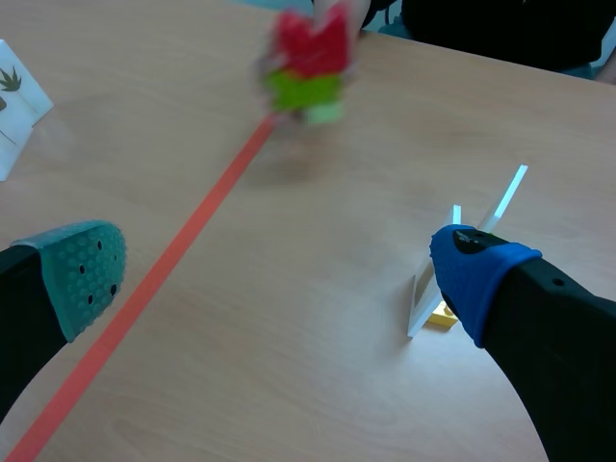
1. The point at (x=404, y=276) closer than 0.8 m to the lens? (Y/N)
Y.
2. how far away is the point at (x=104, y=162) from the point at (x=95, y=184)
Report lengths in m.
Around 0.035 m, point to point.
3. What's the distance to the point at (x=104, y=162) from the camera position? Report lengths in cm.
Estimated at 45.4 cm.
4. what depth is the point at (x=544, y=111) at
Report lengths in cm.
It's 51.0 cm away.
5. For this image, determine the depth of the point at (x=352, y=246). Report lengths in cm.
Close to 39.1 cm.
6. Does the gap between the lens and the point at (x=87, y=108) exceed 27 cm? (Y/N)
Y.
